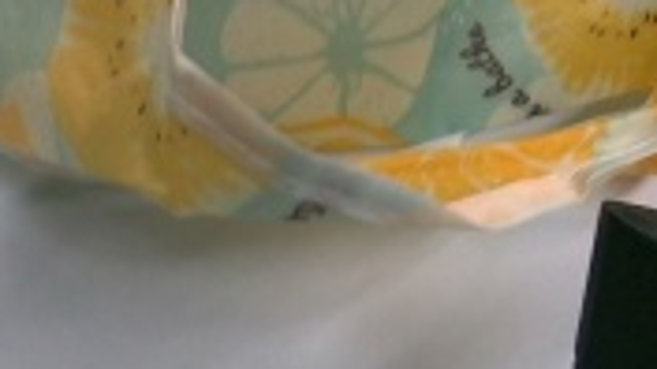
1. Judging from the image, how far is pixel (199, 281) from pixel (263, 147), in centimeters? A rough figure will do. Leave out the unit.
6
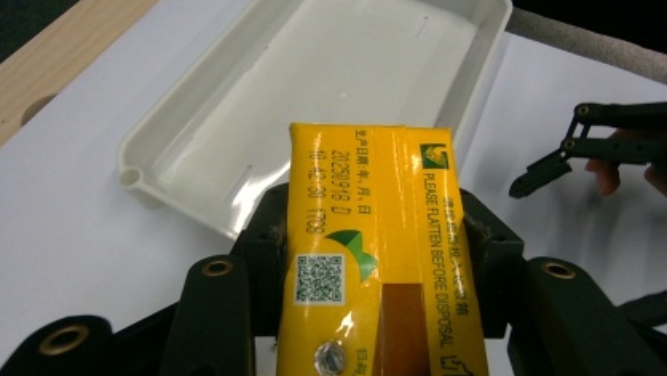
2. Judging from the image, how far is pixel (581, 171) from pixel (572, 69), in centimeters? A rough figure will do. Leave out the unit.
12
